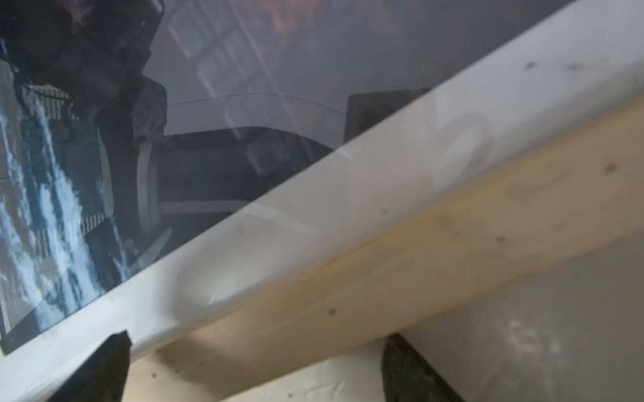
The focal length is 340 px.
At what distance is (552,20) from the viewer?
0.266 feet

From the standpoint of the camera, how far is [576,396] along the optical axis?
0.10 metres

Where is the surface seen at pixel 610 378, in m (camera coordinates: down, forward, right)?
(0.039, 0.103, 0.068)

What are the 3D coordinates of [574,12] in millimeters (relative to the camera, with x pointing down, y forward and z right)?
(-38, 80, 52)

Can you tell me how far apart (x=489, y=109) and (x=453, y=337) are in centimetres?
5.8

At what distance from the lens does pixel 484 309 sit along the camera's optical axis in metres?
0.10

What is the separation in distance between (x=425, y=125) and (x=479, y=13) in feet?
0.09

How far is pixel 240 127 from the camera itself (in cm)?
9.8

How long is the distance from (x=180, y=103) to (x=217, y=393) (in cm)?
8.6

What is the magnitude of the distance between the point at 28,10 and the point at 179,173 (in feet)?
0.27

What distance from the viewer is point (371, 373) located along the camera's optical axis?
0.372ft

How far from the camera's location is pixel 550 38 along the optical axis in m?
0.08

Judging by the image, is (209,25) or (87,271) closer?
(209,25)

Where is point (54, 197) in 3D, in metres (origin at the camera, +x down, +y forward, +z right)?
(-0.001, 0.114, -0.103)

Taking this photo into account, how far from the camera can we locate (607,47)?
0.08 meters

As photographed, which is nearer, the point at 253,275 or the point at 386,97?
the point at 386,97

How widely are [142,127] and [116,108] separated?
0.01 m

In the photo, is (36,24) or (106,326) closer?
(36,24)

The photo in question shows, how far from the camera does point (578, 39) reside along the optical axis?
0.08 metres

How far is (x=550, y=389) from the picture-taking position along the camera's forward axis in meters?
0.10

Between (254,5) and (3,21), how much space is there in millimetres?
101
